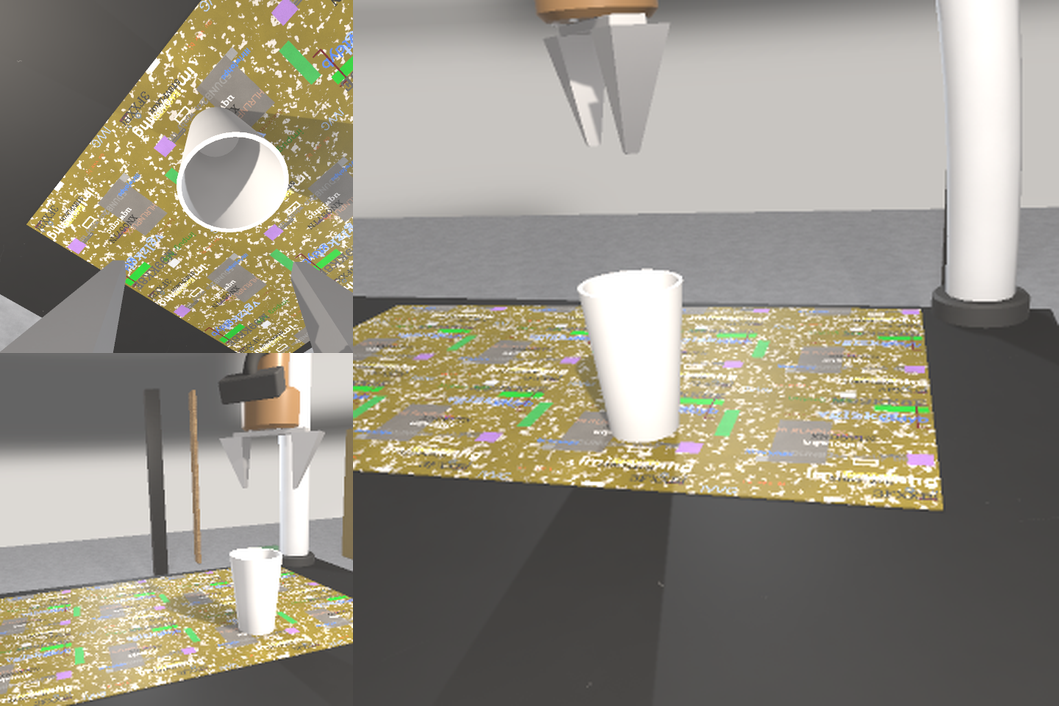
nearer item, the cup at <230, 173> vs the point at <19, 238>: the cup at <230, 173>
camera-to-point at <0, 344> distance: 141 centimeters
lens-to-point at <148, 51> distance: 27 centimeters
